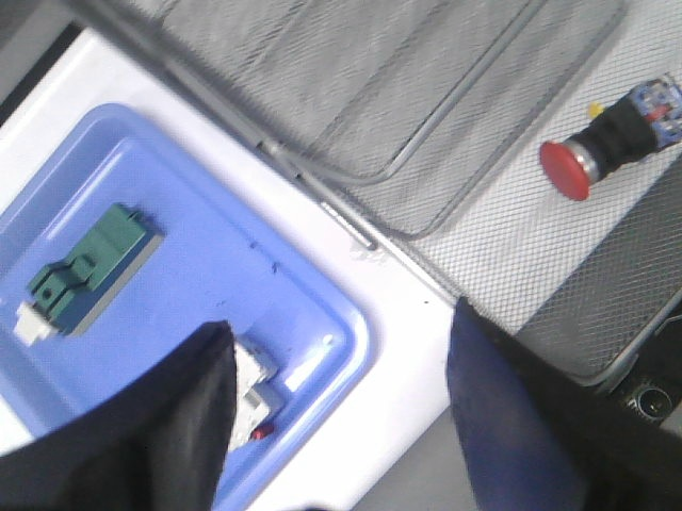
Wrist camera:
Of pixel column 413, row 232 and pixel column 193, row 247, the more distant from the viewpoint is pixel column 193, row 247.
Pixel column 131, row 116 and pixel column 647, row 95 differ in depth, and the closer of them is pixel column 647, row 95.
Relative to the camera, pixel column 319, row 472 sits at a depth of 40 cm.
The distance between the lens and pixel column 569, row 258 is 39 cm.
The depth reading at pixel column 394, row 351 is 41 cm.
